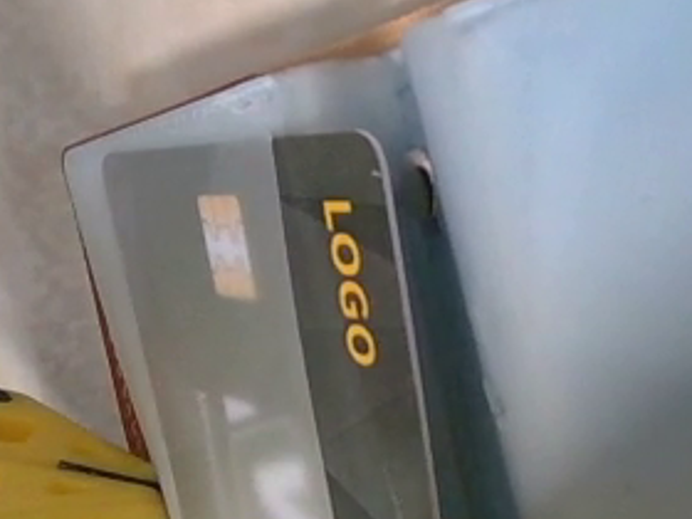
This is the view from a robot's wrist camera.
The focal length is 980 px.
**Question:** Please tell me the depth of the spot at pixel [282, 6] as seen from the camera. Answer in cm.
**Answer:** about 10.6 centimetres

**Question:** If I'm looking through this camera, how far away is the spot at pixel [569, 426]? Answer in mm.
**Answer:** about 75 millimetres

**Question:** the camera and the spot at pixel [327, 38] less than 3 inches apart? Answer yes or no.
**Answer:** no

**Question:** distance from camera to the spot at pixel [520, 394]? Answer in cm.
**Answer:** about 7.9 centimetres

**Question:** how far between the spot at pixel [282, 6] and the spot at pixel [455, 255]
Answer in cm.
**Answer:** about 3.9 centimetres

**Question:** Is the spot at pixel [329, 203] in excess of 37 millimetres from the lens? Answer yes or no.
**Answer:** yes

